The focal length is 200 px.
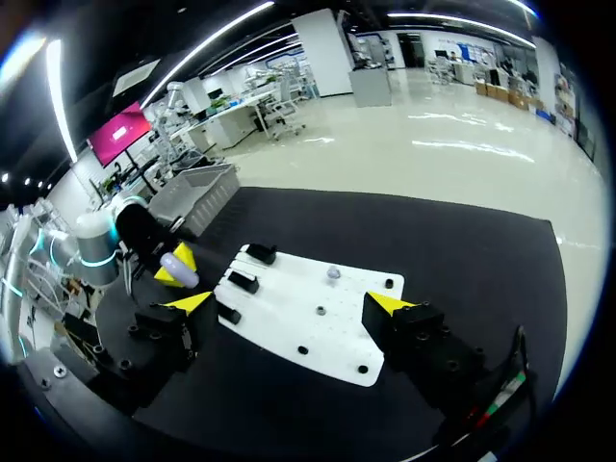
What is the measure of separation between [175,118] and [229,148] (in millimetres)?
1431

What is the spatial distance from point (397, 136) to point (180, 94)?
2923mm

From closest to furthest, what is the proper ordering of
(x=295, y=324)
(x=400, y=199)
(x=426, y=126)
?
(x=295, y=324)
(x=400, y=199)
(x=426, y=126)

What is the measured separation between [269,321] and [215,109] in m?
4.442

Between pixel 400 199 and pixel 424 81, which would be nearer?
pixel 400 199

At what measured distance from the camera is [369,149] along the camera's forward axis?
6.666 feet

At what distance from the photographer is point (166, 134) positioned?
2.274 m

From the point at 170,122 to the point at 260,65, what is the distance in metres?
4.222

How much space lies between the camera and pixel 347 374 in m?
0.187

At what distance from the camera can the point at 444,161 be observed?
1.513m

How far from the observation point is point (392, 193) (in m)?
1.454

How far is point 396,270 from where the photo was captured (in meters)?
0.266

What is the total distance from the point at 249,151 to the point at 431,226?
3.235 m

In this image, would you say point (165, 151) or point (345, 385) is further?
point (165, 151)

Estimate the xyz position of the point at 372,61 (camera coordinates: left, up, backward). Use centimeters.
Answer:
(-164.2, 352.3, -308.3)

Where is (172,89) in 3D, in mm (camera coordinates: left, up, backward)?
(1587, 1747, -1816)

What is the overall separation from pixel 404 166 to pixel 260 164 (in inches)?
70.42

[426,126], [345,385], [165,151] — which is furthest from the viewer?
[165,151]

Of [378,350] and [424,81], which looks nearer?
[378,350]

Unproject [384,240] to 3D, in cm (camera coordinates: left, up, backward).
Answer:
(-14.3, -2.5, -31.1)

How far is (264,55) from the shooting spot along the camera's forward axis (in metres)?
4.478

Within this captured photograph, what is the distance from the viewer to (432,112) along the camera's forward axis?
2369 millimetres

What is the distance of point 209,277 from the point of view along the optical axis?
371 mm
